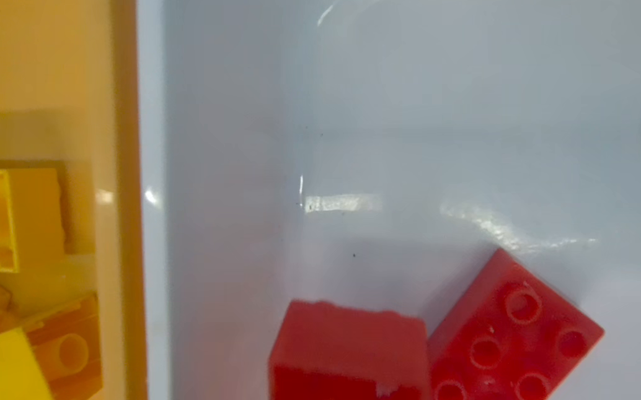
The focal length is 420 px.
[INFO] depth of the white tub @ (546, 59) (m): 0.125
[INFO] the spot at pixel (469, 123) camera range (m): 0.131
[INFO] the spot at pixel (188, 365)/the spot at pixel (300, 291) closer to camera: spot at pixel (188, 365)
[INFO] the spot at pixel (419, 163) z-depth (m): 0.135
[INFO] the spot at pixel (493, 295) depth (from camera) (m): 0.115
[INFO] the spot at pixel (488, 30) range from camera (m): 0.128
